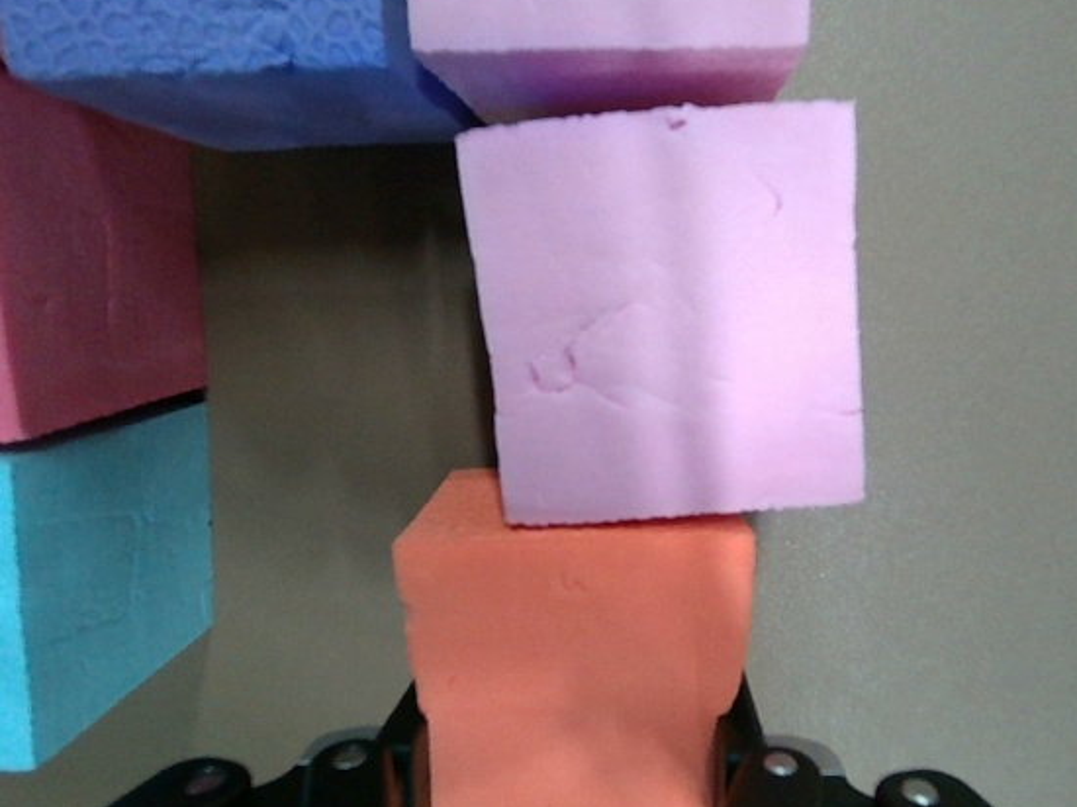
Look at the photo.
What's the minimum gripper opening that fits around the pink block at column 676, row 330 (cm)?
About 5.8 cm
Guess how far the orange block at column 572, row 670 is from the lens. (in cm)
About 12.4 cm
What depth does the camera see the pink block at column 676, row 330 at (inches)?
About 4.6 in
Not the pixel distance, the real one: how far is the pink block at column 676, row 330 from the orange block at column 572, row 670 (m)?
About 0.058 m
